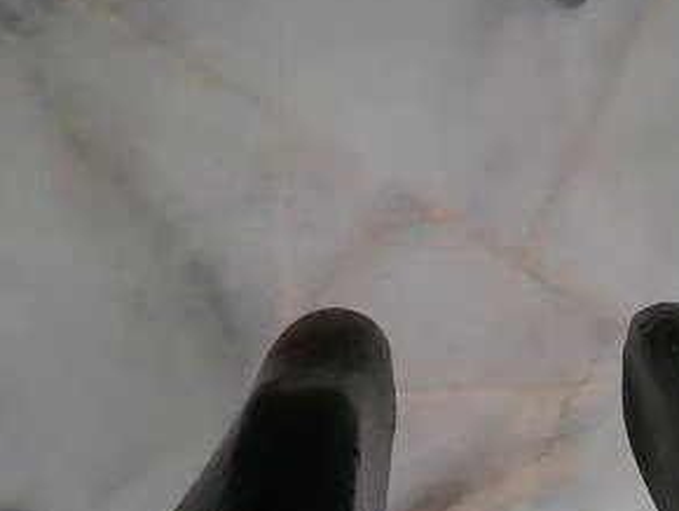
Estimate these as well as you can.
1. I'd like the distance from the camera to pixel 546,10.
About 72.1 cm.
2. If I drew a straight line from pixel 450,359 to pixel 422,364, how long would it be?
About 2.0 cm.
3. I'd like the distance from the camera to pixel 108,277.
About 72.1 cm.
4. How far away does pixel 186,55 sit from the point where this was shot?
About 75.3 cm.
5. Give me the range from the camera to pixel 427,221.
About 69.7 cm.
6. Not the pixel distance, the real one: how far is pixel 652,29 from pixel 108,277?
About 45.0 cm.
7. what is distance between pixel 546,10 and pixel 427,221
About 19.0 cm.
